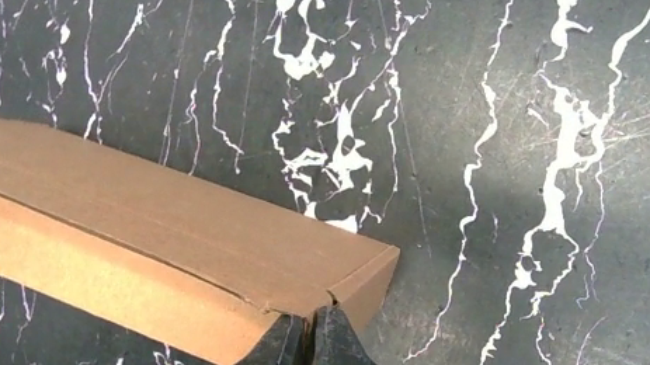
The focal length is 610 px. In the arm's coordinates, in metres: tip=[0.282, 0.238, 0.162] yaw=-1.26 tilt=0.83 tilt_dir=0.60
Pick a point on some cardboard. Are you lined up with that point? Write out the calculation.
Cardboard: at (183, 259)
Going straight down, the gripper lands at: (374, 281)
Error right in the picture: about -0.044 m
Error up in the picture: about 0.013 m
Picture right, in the arm's axes = (cos(yaw), sin(yaw)) = (cos(-1.26), sin(-1.26)) = (0.306, -0.952)
Picture up, in the arm's axes = (-sin(yaw), cos(yaw)) = (0.952, 0.306)
Move = error right * picture right + error up * picture up = -0.044 * (0.306, -0.952) + 0.013 * (0.952, 0.306) = (-0.001, 0.046) m
Goal = tip + move = (0.282, 0.238) + (-0.001, 0.046) = (0.281, 0.284) m
Distance to move = sqrt((-0.001)^2 + 0.046^2) = 0.046 m
Lined up (within 0.02 m)? 0.046 >= 0.02, so no
